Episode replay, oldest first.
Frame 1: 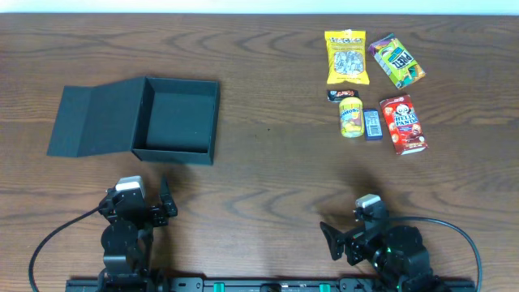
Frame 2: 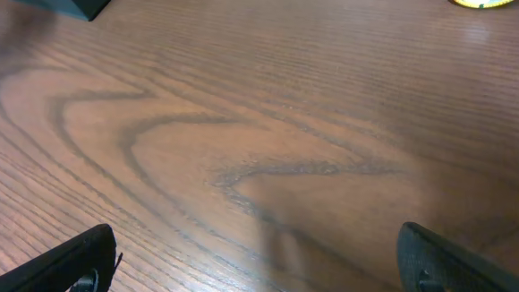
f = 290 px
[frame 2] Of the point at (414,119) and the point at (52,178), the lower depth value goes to the point at (414,119).
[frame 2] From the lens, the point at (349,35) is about 228 millimetres away.
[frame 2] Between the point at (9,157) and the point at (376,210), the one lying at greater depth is the point at (9,157).
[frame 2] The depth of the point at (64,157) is 237 millimetres.
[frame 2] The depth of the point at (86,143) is 239 millimetres.
